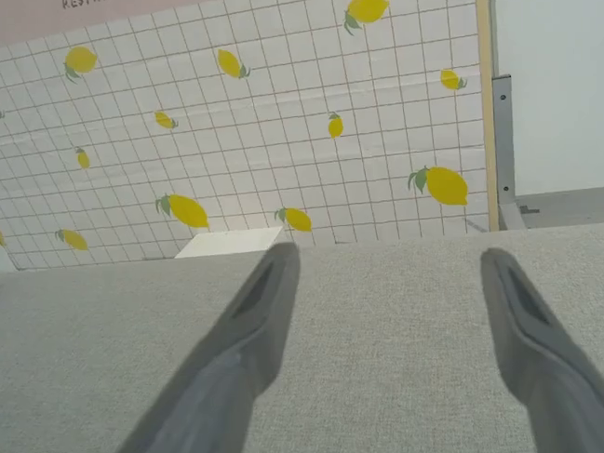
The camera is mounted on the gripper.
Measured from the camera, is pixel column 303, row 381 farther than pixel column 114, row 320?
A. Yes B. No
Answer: B.
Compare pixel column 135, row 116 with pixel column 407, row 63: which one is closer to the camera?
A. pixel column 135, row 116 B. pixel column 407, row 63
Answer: B.
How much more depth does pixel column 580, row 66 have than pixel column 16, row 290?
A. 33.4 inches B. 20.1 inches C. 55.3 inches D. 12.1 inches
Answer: D.
